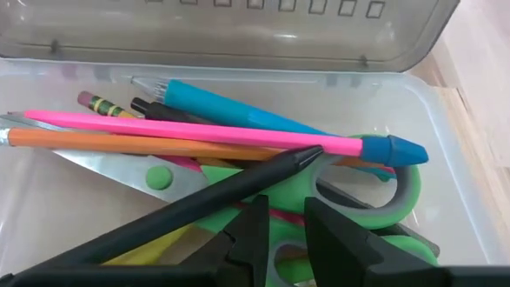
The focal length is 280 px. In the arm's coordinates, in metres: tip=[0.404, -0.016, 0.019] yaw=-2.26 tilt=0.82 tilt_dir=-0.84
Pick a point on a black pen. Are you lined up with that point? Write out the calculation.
Black pen: at (255, 178)
Where the gripper would land, going straight down: (287, 207)
Offset right in the picture ≈ -0.014 m
Offset up in the picture ≈ 0.008 m
Picture right, in the arm's axes = (cos(yaw), sin(yaw)) = (cos(-2.26), sin(-2.26)) = (-0.636, -0.772)
Picture up, in the arm's axes = (-sin(yaw), cos(yaw)) = (0.772, -0.636)
Move = offset right × picture right + offset up × picture up = -0.014 × (-0.636, -0.772) + 0.008 × (0.772, -0.636) = (0.015, 0.006) m
New position = tip + move = (0.404, -0.016) + (0.015, 0.006) = (0.419, -0.010) m
Length of the move = √(0.015² + 0.006²) = 0.016 m
Lined up (within 0.02 m)? 0.016 < 0.02, so yes
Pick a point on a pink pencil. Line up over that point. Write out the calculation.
Pink pencil: at (389, 150)
Where the gripper would land, going straight down: (287, 207)
Offset right in the picture ≈ 0.042 m
Offset up in the picture ≈ 0.023 m
Picture right, in the arm's axes = (cos(yaw), sin(yaw)) = (cos(-2.26), sin(-2.26)) = (-0.636, -0.772)
Picture up, in the arm's axes = (-sin(yaw), cos(yaw)) = (0.772, -0.636)
Move = offset right × picture right + offset up × picture up = 0.042 × (-0.636, -0.772) + 0.023 × (0.772, -0.636) = (-0.009, -0.047) m
New position = tip + move = (0.404, -0.016) + (-0.009, -0.047) = (0.395, -0.063) m
Length of the move = √((-0.009)² + (-0.047)²) = 0.048 m
Lined up before the move (within 0.02 m)? 0.048 ≥ 0.02, so no
